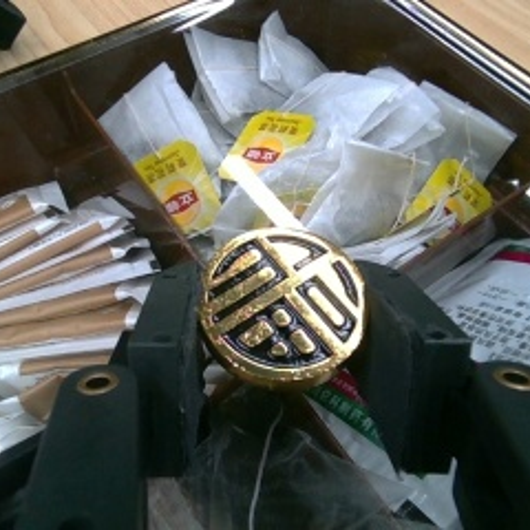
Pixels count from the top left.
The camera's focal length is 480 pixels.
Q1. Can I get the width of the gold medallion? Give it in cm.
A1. Approx. 2.9 centimeters.

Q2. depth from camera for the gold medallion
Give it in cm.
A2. Approx. 8.6 centimeters.

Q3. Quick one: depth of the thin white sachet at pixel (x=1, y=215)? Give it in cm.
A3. Approx. 15.5 centimeters.

